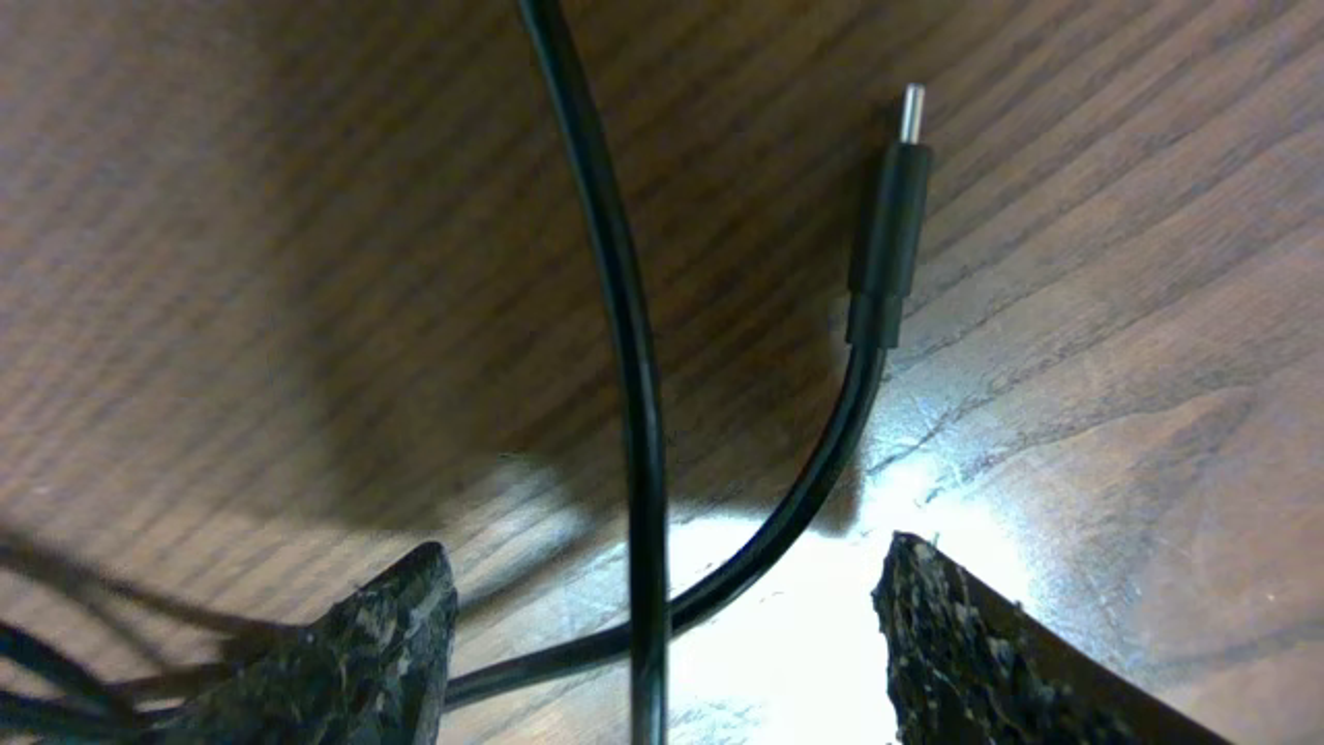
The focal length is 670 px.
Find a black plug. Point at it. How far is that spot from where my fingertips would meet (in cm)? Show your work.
Where the fingertips would meet: at (654, 616), depth ≈ 9.5 cm
Black plug: at (894, 205), depth ≈ 8.6 cm
Ahead = object depth - fingertip depth = 8.6 - 9.5 = -0.9 cm
Right of the fingertips ≈ 3.1 cm
Down from the fingertips ≈ -5.6 cm
Total distance = √(ahead² + right² + down²) = √((-0.9)² + 3.1² + (-5.6)²) = 6.5 cm
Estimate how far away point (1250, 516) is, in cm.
10.4
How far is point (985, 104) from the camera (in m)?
0.087
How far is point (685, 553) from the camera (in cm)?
10.8
